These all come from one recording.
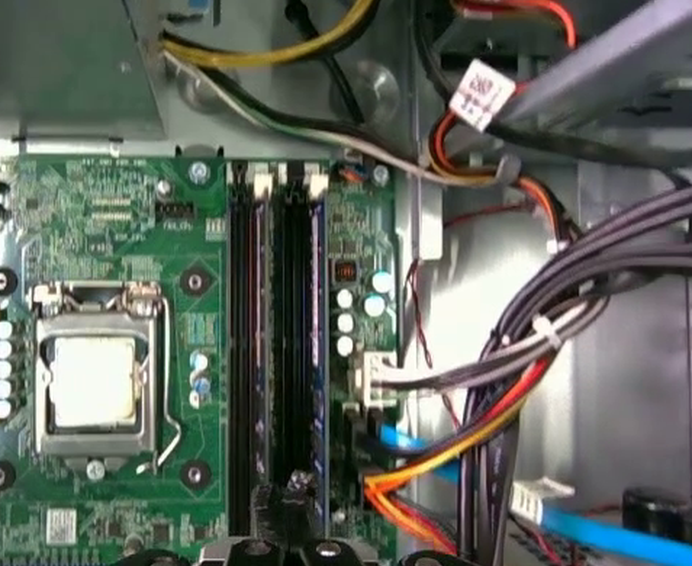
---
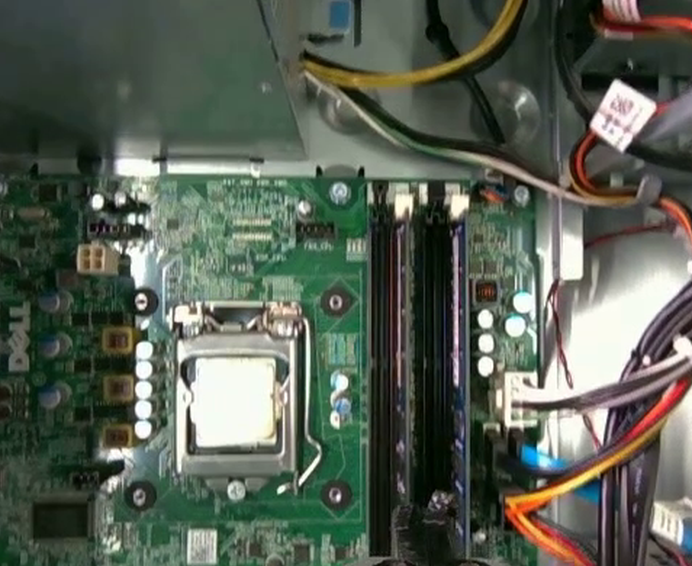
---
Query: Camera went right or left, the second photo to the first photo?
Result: right
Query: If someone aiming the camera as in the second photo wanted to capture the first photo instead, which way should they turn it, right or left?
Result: right
